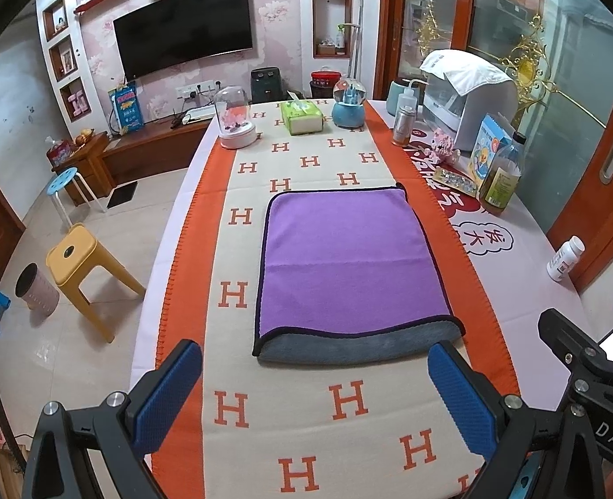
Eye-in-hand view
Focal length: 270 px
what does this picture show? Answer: it shows a robot gripper's view of a cloth spread out on a long dining-style table in a living space.
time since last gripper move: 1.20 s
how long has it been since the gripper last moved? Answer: it's been 1.20 s since the gripper last moved.
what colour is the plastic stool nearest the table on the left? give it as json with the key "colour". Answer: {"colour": "yellow"}
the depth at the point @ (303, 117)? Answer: 27.3 inches.
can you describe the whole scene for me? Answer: a long table with a patterned runner fills the middle of a home room, with a cloth laid flat on it and bottles, containers and other household items around the far end and right side. a tv hangs on the far wall above a wooden cabinet, and a couple of stools stand on the tiled floor to the left. dark gripper parts with blue pads poke in at the bottom.
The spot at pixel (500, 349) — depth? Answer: 12.7 inches.
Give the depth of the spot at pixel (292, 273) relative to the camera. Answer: 16.6 inches.
